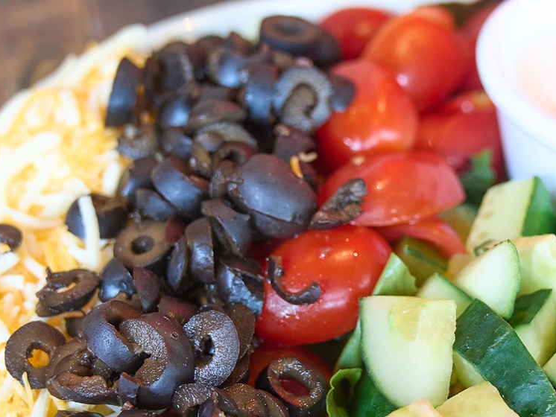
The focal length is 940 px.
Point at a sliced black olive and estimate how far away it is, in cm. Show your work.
Position in the image: (157, 361)
Opposite edges: (149, 409), (163, 315)
Size in pixels = √((163 - 149)² + (409 - 315)²) = 95 px
True size ≈ 1.5 cm
Depth = focal length · true size / size in pixels = 940 · 1.5 / 95 = 14.8 cm
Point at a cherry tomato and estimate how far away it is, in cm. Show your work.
Position in the image: (399, 188)
Opposite edges: (320, 189), (460, 187)
Size in pixels = √((460 - 320)² + (189 - 187)²) = 140 px
True size ≈ 2.8 cm
Depth = focal length · true size / size in pixels = 940 · 2.8 / 140 = 18.8 cm
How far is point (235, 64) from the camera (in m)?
0.204
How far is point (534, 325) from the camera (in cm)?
16.0
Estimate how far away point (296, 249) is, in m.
0.178
